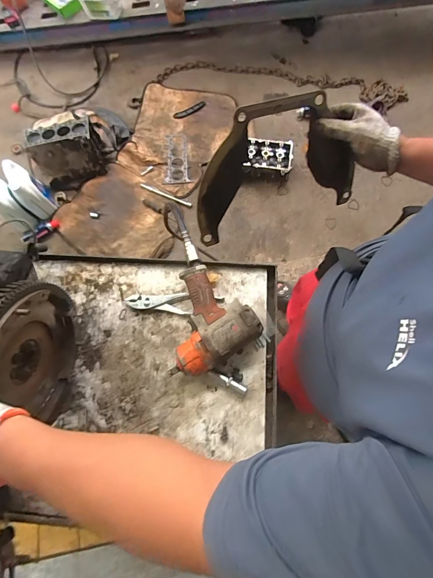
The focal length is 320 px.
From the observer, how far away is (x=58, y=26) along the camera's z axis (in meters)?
1.82

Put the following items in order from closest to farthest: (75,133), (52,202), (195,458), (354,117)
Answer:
1. (195,458)
2. (354,117)
3. (75,133)
4. (52,202)

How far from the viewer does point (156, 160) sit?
5.734 ft

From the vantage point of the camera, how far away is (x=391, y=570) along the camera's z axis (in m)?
0.18

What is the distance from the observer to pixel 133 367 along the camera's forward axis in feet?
2.11

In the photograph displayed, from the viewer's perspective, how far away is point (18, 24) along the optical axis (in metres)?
1.86

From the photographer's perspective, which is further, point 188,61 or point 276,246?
point 188,61

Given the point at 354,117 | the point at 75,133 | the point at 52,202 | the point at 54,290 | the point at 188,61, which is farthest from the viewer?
the point at 188,61

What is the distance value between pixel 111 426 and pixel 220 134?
161.8 cm

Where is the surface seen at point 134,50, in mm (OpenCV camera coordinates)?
(-512, -1484, 1892)

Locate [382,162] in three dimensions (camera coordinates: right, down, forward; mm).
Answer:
(256, -196, 477)

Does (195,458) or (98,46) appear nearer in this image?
(195,458)

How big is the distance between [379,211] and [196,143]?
3.448 ft

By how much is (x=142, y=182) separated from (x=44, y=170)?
20.35 inches

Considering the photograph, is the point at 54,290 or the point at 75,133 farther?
the point at 75,133

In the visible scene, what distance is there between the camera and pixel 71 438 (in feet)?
1.14

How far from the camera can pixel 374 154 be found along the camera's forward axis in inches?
18.42

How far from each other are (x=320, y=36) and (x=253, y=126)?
80.1 centimetres

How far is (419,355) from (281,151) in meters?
1.57

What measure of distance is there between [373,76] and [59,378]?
2230 millimetres

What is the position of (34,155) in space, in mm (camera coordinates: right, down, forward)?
(-919, -677, 1601)

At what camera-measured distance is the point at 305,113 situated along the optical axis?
1.76 metres

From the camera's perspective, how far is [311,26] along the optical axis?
1803 mm
